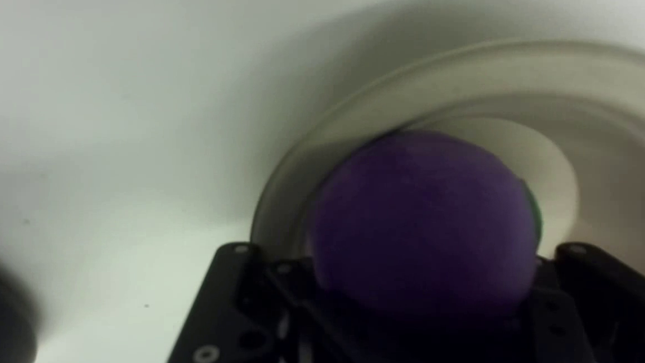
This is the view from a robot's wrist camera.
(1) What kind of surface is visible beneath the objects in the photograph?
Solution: The objects are on a plain white surface.
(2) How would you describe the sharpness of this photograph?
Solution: The photograph is rather soft and blurry, with little fine detail visible.
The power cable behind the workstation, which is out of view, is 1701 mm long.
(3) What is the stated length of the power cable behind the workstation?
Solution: The power cable is stated to be 1701 mm long.
(4) Depth reading at pixel 227,55 (millimeters)?
Solution: about 133 mm
(5) How do the bowl seen at 549,69 and pixel 136,160 compare, which is closer to the camera?
Solution: the bowl seen at 549,69
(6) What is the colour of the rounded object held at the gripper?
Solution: Dark purple
